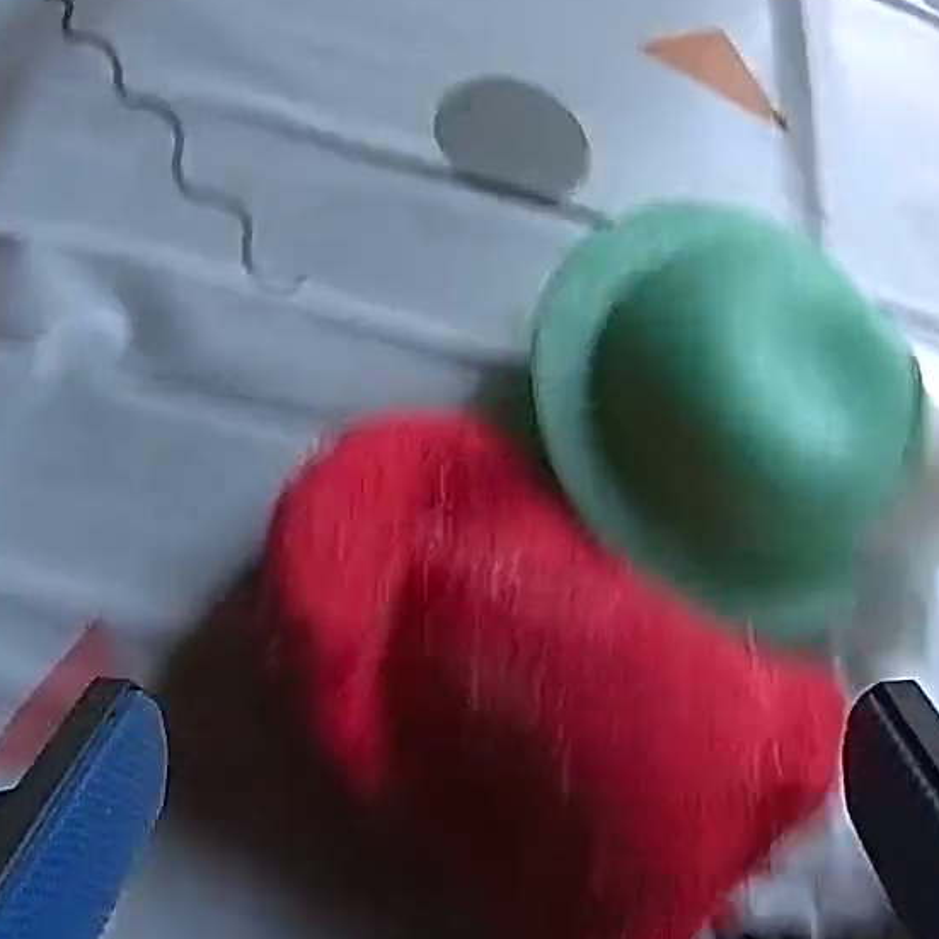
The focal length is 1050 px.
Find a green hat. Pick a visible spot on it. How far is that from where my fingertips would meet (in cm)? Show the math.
Where the fingertips would meet: pixel (500, 674), depth ~ 13.1 cm
Green hat: pixel (728, 406), depth ~ 14.8 cm
Ahead = object depth - fingertip depth = 14.8 - 13.1 = 1.7 cm
Right of the fingertips ~ 3.3 cm
Down from the fingertips ~ -3.4 cm
Total distance = sqrt(ahead**2 + right**2 + down**2) = sqrt(1.7**2 + 3.3**2 + (-3.4)**2) = 5.0 cm
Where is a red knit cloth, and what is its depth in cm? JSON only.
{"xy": [587, 754], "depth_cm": 11.2}
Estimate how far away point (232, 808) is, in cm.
13.3
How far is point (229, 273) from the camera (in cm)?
16.8
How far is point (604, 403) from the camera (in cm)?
15.4
